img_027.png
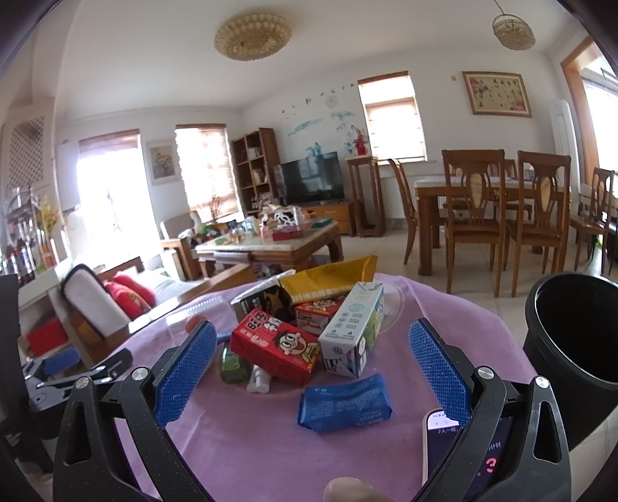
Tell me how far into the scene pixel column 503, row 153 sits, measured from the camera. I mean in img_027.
3.2 feet

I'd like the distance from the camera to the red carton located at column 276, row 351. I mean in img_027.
0.7 feet

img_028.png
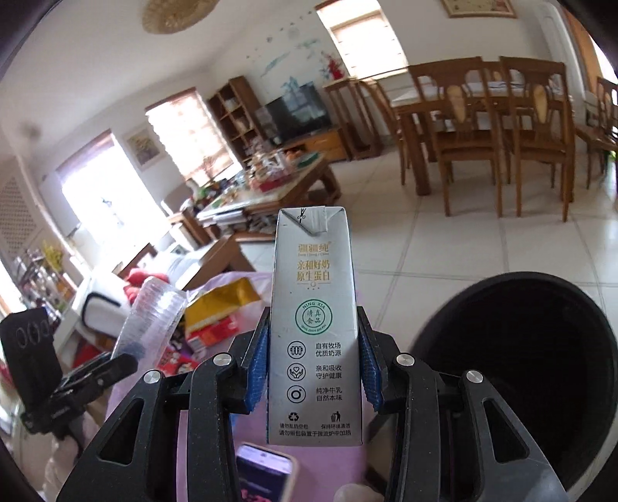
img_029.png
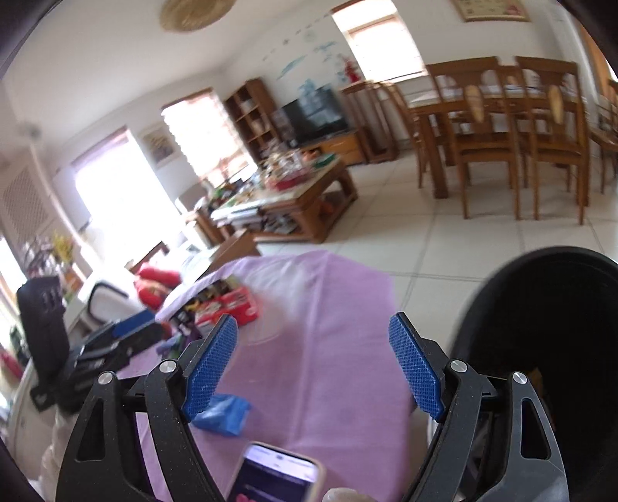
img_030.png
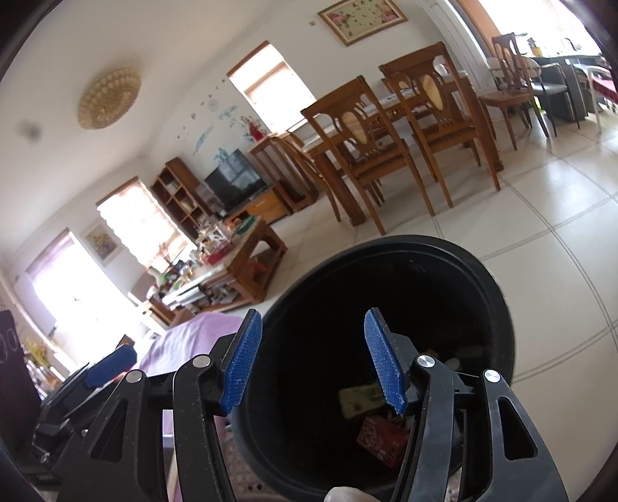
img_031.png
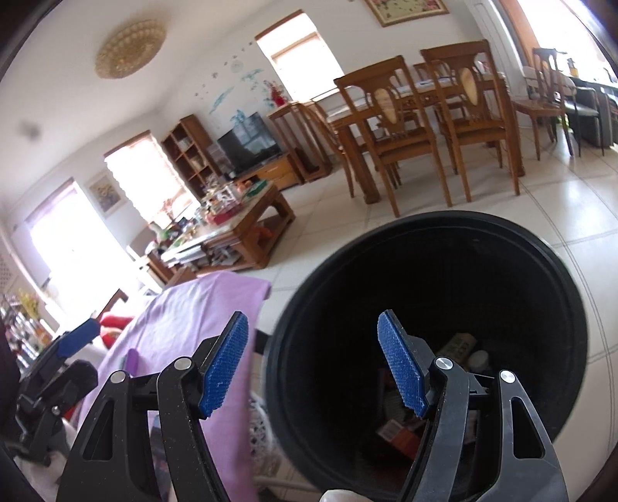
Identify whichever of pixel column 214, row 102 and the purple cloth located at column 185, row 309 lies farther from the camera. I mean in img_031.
pixel column 214, row 102

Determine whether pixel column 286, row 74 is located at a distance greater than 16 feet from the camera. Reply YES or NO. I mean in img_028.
NO

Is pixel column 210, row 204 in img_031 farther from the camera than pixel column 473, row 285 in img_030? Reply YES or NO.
YES

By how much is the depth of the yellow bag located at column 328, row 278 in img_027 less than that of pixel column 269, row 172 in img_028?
6.3 feet

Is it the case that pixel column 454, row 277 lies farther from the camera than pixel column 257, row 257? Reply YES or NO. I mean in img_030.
NO

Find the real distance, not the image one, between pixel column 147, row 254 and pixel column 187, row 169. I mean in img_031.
7.0 feet

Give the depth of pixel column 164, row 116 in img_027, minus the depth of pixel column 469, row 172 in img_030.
4.6 feet

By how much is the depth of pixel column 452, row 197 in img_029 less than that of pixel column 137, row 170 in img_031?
5.3 feet

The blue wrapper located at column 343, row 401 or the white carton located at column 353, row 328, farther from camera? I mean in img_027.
the white carton

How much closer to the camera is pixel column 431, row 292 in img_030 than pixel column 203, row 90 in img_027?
8.8 feet

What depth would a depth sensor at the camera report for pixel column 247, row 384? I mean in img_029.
0.8 feet

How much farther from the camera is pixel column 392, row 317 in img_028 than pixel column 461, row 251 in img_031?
2.9 feet

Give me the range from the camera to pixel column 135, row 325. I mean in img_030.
9.7 feet

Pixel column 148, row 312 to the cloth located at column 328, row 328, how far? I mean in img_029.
0.7 feet

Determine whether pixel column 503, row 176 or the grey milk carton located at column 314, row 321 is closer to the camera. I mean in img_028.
the grey milk carton located at column 314, row 321

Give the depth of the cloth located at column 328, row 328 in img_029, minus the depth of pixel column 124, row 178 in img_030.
-10.5 feet

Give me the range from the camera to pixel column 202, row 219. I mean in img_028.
8.4 feet

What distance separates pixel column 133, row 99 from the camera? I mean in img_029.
8.1 feet

